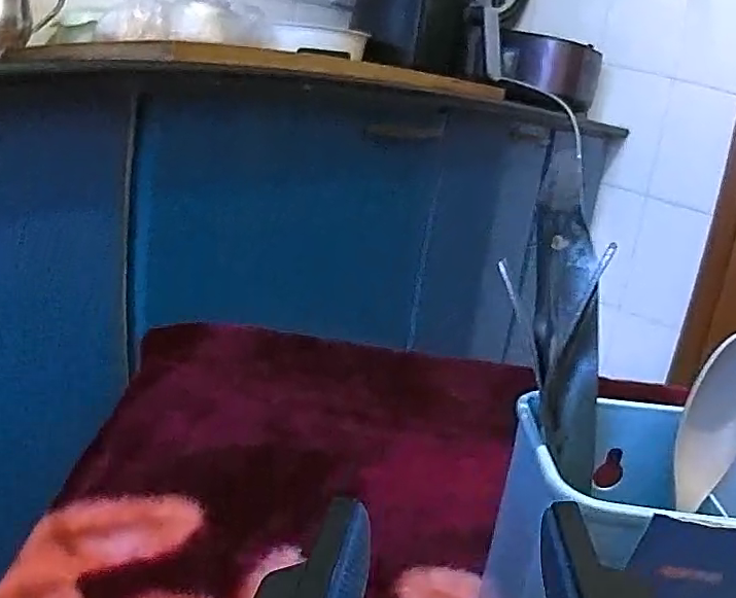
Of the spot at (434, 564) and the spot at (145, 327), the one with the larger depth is the spot at (145, 327).
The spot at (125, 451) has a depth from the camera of 308 mm.
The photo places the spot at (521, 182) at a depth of 1099 mm.
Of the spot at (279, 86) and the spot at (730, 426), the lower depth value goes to the spot at (730, 426).
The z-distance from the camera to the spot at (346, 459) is 330 mm.
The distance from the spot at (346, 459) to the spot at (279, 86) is 394 mm.
